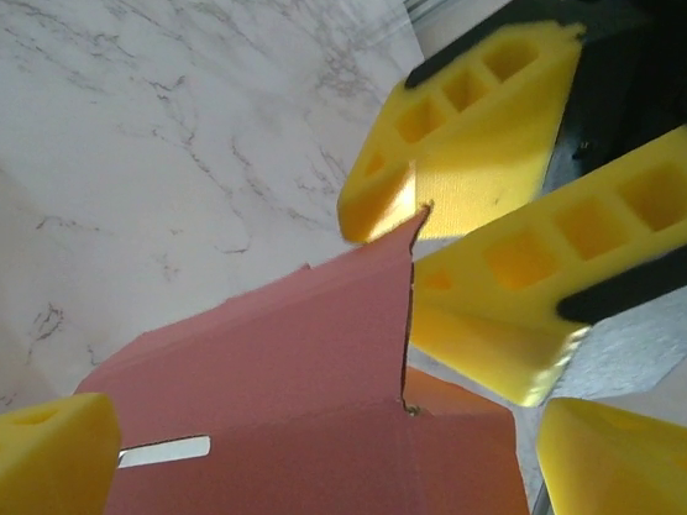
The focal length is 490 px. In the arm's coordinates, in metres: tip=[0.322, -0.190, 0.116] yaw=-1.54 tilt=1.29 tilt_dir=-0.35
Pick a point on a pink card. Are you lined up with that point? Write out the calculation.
Pink card: pixel (288, 446)
Where the gripper would land, going straight down: (57, 478)
Gap right in the image ≈ -0.009 m (measured parallel to the ground, though from here the point appears right of the landing spot)
Gap up in the image ≈ -0.007 m (measured parallel to the ground, though from here the point appears above the landing spot)
Image right, in the arm's axes = (cos(yaw), sin(yaw)) = (cos(-1.54), sin(-1.54)) = (0.031, -1.000)
Image up, in the arm's axes = (-sin(yaw), cos(yaw)) = (1.000, 0.031)
Move = gap right × image right + gap up × image up = -0.009 × (0.031, -1.000) + (-0.007) × (1.000, 0.031) = (-0.007, 0.009) m
Target = tip + move = (0.322, -0.190) + (-0.007, 0.009) = (0.315, -0.181) m
Length of the move = √((-0.007)² + 0.009²) = 0.011 m
Lined up (within 0.02 m)? 0.011 < 0.02, so yes
